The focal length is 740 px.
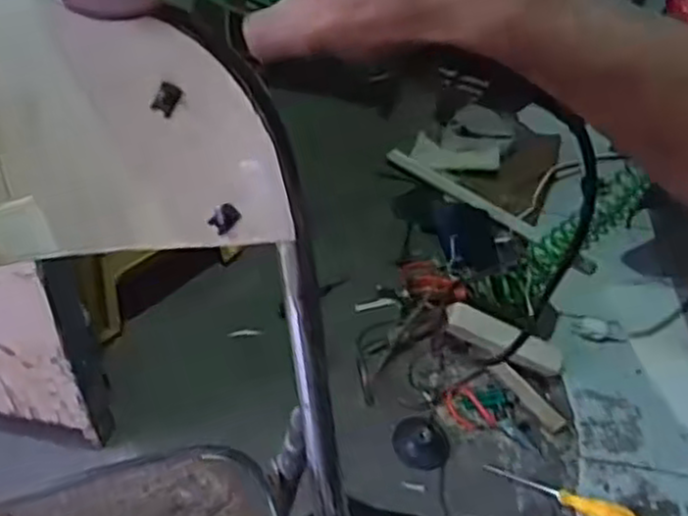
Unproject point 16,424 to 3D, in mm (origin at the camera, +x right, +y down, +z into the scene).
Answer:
(-455, 231, 1021)

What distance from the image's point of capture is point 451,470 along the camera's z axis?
1.059m

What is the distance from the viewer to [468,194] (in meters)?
1.542

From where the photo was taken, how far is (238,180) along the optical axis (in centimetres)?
42.2

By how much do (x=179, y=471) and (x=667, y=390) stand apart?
91.5cm

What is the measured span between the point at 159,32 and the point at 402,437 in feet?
2.715

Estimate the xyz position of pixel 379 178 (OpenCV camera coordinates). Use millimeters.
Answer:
(77, -172, 1589)

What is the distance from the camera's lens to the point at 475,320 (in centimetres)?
114.6

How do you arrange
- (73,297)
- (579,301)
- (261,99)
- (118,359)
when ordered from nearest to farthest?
1. (261,99)
2. (73,297)
3. (118,359)
4. (579,301)

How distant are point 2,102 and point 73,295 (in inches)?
20.26

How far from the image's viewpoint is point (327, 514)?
0.480 metres

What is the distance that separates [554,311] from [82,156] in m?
1.021

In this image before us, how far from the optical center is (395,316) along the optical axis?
1244mm

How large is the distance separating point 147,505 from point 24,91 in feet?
0.992

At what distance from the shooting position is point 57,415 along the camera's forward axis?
984 millimetres

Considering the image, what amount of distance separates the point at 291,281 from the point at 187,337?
780mm

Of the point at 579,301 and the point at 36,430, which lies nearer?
the point at 36,430

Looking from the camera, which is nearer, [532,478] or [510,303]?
[532,478]

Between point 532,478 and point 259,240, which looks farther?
point 532,478

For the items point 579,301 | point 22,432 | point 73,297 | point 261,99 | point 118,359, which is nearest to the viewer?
point 261,99

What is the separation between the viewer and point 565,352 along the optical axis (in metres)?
1.224

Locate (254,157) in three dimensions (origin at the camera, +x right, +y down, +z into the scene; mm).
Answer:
(-50, -56, 413)

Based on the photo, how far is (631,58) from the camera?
29.2 centimetres
